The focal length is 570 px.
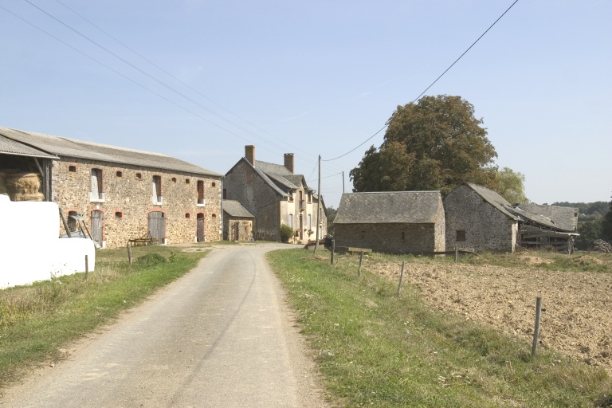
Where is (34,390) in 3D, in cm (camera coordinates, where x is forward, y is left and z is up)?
(766, 367, -251)

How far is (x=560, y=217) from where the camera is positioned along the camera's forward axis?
160 feet

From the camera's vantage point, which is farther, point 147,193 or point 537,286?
point 147,193

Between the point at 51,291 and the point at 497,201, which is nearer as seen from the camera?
the point at 51,291

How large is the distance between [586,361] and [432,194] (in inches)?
1209

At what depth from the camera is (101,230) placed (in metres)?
37.1

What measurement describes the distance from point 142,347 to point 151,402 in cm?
323

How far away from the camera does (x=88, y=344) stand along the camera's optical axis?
10430mm

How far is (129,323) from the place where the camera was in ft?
40.8

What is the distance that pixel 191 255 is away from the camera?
106 feet

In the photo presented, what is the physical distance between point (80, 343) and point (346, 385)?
551 centimetres

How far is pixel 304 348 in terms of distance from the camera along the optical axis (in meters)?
10.0

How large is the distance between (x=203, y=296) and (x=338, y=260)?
1518cm

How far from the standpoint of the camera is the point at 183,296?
54.1 ft

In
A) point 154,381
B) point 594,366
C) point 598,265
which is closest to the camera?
point 154,381

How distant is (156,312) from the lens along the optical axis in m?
13.8

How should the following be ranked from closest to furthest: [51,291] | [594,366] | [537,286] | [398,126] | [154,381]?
[154,381]
[594,366]
[51,291]
[537,286]
[398,126]

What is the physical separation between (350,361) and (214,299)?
742 cm

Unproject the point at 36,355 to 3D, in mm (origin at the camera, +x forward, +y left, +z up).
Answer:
(9375, 4459, -2509)

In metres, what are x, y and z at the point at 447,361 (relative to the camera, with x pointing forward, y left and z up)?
(10.55, -2.63, -2.93)

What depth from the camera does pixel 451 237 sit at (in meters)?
42.8

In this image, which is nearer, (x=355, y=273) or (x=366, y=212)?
(x=355, y=273)

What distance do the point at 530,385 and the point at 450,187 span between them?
1595 inches
